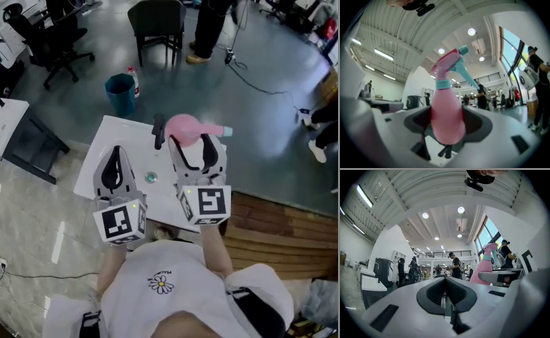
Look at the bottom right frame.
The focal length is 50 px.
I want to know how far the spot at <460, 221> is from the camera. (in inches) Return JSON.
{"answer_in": 163.6}
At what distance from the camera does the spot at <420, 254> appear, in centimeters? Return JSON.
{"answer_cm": 775.2}
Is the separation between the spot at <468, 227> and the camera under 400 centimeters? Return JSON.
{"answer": false}
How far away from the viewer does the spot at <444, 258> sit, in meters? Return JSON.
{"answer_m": 6.540}
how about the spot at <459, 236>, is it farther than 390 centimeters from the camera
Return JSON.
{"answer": true}
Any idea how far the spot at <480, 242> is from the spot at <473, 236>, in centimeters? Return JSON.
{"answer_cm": 110.0}
